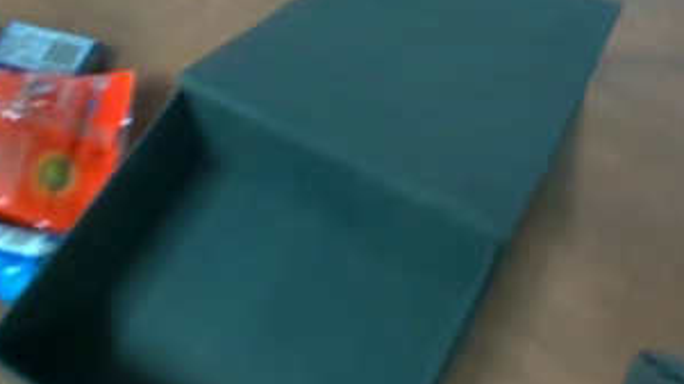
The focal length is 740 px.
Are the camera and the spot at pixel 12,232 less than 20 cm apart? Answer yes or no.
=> No.
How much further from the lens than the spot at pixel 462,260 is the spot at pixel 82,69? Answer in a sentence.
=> It's 9.4 cm deeper.
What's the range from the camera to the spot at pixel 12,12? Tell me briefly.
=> Somewhere near 54.8 cm.
